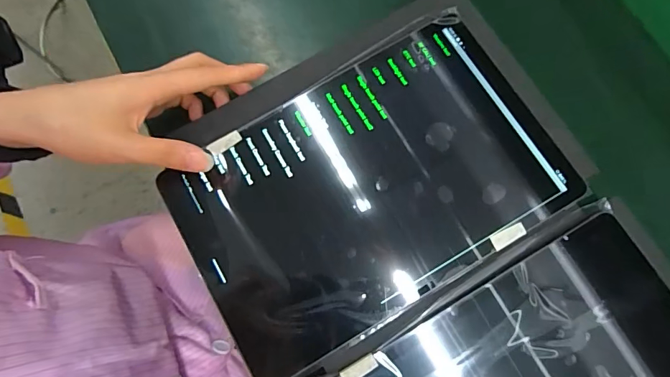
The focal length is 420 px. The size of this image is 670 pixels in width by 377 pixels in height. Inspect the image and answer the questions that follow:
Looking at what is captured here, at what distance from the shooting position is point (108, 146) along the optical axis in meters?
0.267

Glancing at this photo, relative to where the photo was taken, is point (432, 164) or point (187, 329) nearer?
point (432, 164)

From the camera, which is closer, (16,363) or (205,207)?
(16,363)

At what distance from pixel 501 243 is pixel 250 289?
0.168 meters

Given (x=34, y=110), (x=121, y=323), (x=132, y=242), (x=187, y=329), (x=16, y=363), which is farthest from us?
(x=132, y=242)

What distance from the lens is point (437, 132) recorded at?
0.297 metres

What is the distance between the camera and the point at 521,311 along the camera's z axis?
265 millimetres

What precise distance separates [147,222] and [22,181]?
738mm

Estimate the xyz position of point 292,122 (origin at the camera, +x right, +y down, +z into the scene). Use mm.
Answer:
(-30, -48, 309)

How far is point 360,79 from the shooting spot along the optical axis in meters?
0.312

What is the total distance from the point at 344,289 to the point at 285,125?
12.3 centimetres

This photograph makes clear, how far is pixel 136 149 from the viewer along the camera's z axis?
270 mm

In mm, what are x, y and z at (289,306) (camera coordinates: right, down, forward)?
(-29, 76, 274)

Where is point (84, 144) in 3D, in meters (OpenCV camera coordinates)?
(-0.152, -0.027, 0.266)

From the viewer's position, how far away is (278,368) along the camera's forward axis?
0.875ft

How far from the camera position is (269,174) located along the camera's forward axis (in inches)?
11.80

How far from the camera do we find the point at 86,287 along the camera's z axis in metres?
0.290

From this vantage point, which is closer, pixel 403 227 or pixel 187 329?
pixel 403 227

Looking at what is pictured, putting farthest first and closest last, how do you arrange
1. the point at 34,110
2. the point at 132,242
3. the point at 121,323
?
the point at 132,242 > the point at 121,323 > the point at 34,110

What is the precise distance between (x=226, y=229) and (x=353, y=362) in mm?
122

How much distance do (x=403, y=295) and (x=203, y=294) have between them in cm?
27.1

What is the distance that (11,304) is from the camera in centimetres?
22.9

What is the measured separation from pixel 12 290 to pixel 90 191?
0.948 meters
